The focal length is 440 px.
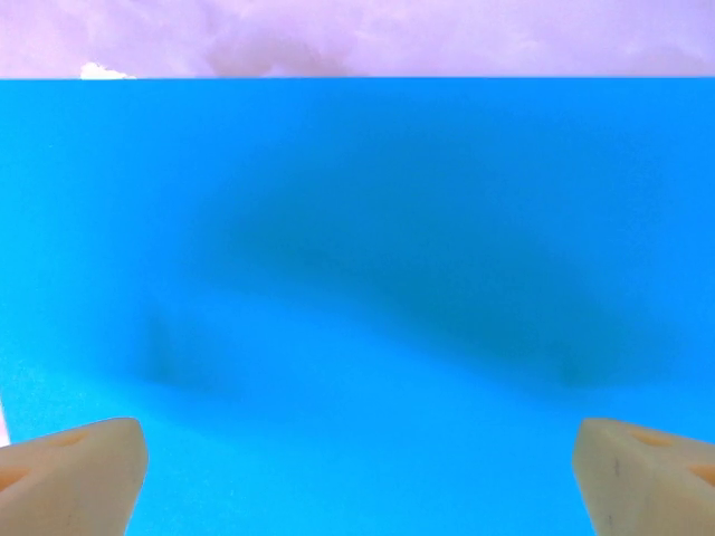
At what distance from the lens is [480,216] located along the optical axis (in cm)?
9.4

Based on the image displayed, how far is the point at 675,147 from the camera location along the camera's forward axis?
90mm

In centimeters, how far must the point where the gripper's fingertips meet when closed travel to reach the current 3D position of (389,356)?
1.9

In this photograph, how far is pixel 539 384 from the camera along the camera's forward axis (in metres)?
0.105

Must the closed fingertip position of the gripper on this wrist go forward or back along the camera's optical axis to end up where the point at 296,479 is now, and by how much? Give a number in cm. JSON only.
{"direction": "forward", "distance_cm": 1.8}

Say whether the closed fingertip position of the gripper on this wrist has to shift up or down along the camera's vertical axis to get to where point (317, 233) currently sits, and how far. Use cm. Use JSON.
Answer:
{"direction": "up", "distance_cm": 4.4}

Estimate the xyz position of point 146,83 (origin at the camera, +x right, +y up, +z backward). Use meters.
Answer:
(-0.042, 0.038, -0.086)

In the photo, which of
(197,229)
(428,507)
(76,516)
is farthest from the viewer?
(428,507)

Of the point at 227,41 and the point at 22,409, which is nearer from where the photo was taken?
the point at 227,41

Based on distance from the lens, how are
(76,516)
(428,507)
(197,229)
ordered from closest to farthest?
(76,516) → (197,229) → (428,507)

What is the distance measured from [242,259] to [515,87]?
67 mm

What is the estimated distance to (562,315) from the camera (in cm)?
10.1

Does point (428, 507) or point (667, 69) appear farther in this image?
point (428, 507)

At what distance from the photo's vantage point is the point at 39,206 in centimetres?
9.2

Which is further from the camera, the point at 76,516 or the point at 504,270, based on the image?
the point at 504,270

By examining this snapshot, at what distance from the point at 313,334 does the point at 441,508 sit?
0.195 ft

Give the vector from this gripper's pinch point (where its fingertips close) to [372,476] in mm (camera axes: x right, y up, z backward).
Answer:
(3, -17, -18)

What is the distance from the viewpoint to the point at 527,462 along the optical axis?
0.111m

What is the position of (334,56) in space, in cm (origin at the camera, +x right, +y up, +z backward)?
(-0.5, 4.3, -8.6)

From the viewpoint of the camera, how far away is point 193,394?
0.105 meters

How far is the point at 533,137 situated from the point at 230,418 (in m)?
0.094

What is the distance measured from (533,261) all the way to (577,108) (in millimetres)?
32

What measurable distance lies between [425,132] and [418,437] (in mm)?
72

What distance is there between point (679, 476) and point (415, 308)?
0.178 feet

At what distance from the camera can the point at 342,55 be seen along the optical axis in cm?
8.6

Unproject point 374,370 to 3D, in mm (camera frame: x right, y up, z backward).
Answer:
(4, -23, -104)

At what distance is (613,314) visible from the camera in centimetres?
10.1
